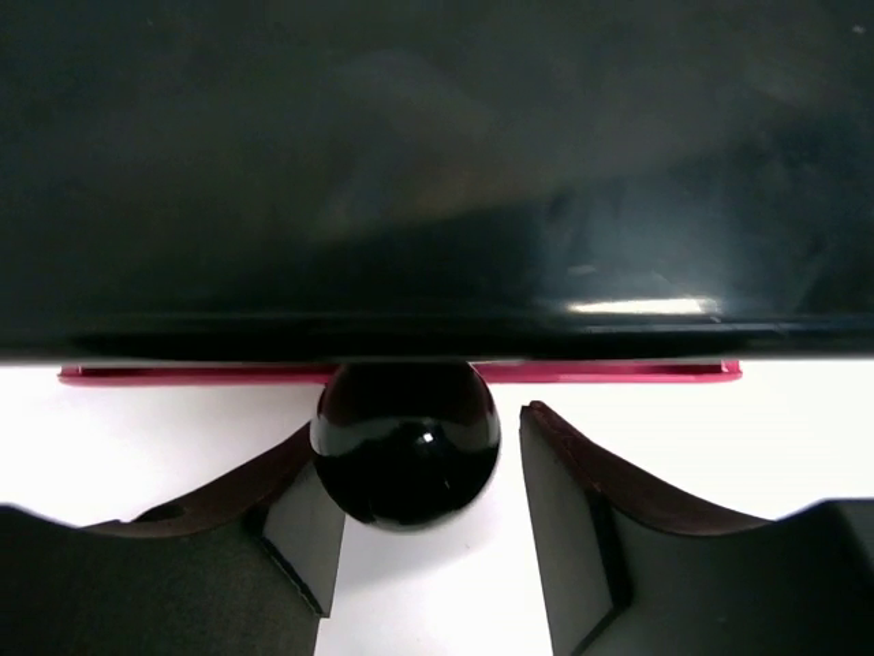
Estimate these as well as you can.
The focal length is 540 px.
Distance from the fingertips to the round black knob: 71 millimetres.
